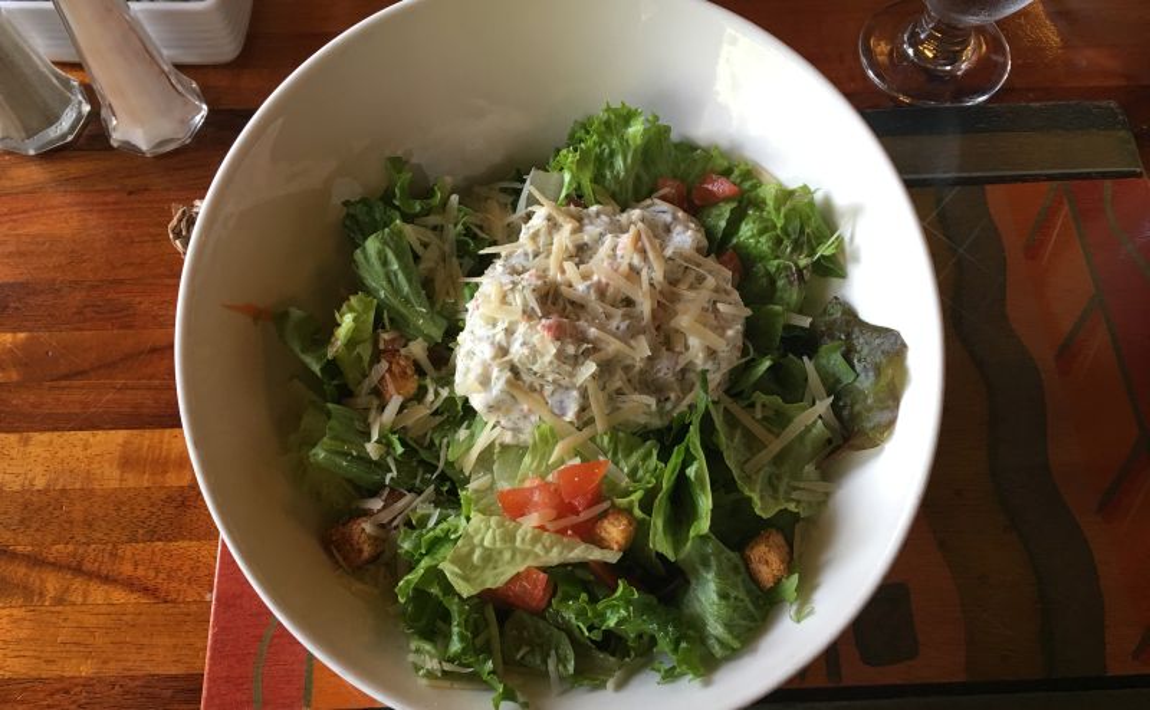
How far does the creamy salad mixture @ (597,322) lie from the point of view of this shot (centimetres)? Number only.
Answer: 45.5
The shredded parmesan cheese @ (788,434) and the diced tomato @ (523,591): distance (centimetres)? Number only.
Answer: 10.9
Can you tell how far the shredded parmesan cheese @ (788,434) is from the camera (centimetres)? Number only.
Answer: 46.2
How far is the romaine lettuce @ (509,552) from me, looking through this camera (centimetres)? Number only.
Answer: 43.8
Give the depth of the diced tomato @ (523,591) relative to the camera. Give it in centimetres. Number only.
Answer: 45.2
